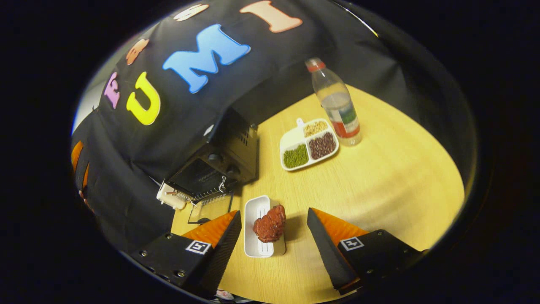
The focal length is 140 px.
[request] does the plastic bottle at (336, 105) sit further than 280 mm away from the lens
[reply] No.
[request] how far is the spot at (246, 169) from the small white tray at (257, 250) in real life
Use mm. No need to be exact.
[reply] 237
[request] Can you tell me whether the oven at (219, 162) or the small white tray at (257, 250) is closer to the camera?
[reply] small white tray
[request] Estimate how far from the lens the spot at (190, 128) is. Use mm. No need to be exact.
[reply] 574
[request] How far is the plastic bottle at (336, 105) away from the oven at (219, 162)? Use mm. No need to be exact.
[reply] 289
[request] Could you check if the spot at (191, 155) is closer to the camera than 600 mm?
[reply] Yes.
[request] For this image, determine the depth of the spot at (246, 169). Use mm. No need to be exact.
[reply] 360
